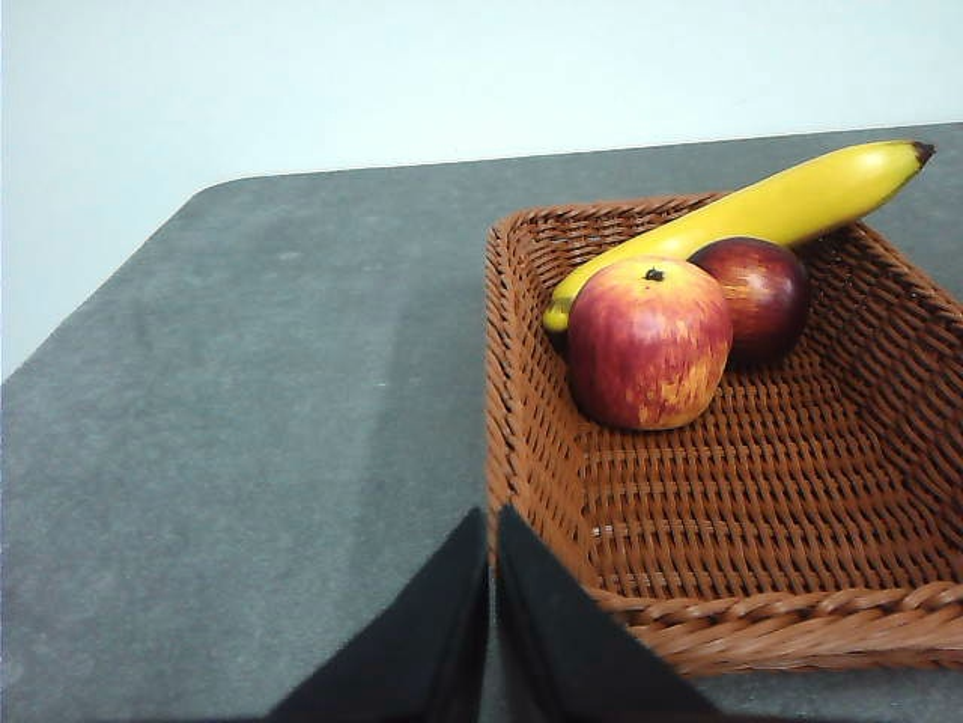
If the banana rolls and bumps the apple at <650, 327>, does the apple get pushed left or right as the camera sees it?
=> left
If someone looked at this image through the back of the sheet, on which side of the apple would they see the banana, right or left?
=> left
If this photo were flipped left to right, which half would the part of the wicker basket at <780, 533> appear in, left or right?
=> left
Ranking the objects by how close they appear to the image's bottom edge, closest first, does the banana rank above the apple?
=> no
